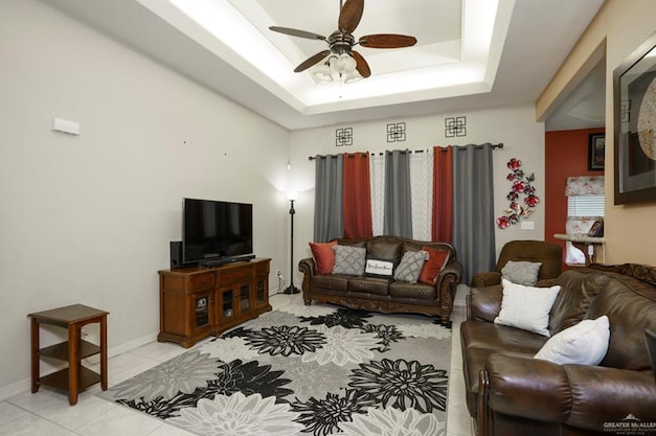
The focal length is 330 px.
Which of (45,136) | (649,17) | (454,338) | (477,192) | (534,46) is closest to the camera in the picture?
(649,17)

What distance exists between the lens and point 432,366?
111 inches

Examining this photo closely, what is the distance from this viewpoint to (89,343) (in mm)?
2502

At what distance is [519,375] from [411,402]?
1.23 m

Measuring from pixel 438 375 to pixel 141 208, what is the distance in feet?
10.1

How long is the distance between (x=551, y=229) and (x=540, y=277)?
244 centimetres

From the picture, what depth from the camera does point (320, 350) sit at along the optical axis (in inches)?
123

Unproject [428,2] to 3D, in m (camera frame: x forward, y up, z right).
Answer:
(3.15, 2.07, 0.97)

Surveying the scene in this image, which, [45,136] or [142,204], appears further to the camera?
[142,204]

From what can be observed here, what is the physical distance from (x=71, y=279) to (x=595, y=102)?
254 inches

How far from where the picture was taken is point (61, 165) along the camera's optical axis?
2576 mm

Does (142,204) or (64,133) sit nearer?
(64,133)

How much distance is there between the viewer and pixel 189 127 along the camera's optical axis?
3.76 m

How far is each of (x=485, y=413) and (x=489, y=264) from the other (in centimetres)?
349

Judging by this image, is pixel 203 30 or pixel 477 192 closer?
pixel 203 30

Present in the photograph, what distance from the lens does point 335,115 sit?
4.99 metres

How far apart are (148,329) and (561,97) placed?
16.2ft

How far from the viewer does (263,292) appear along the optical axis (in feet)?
14.1

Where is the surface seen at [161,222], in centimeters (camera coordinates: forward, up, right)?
(342, -4, -173)

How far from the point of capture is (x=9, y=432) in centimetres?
193

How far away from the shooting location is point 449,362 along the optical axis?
9.51ft

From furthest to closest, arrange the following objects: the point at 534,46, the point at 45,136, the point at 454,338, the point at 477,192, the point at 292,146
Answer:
the point at 292,146
the point at 477,192
the point at 454,338
the point at 534,46
the point at 45,136

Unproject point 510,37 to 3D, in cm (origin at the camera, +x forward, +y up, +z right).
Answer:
(279, 154, 155)
